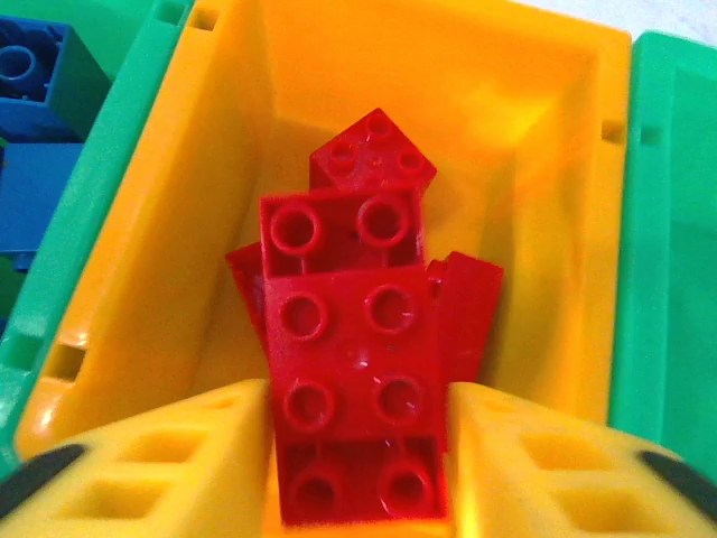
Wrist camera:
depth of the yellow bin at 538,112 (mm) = 151
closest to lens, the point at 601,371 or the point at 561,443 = point at 561,443
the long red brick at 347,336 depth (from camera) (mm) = 83
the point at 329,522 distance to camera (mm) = 81
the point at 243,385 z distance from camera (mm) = 88
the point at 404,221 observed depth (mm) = 85
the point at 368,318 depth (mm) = 81
